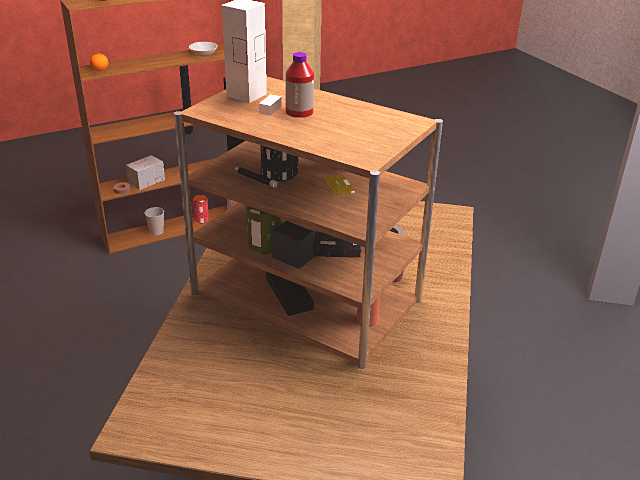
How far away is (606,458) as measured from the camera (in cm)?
238.2

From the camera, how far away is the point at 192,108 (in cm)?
170.0

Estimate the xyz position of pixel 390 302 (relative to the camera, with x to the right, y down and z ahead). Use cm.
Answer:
(18.2, 16.1, 191.3)

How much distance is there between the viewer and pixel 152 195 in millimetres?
3729

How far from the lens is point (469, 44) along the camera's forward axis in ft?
17.983

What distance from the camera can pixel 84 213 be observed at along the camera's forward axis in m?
3.573

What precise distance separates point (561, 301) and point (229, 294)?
1.679 m

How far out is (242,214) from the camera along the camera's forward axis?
1.947 meters

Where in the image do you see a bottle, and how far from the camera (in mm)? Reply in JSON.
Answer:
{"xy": [299, 87], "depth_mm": 1629}

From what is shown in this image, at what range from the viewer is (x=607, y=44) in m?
4.934

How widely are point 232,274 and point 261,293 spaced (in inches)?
4.61

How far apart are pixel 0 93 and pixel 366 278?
322.6 cm

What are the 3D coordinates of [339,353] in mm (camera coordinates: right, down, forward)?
(46, 269, 1760)

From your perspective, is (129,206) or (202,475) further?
(129,206)

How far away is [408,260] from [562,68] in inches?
160.40

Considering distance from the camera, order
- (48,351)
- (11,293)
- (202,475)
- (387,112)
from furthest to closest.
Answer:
(11,293) > (48,351) > (387,112) > (202,475)

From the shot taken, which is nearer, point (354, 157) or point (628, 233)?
point (354, 157)

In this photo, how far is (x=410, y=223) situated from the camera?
89.32 inches
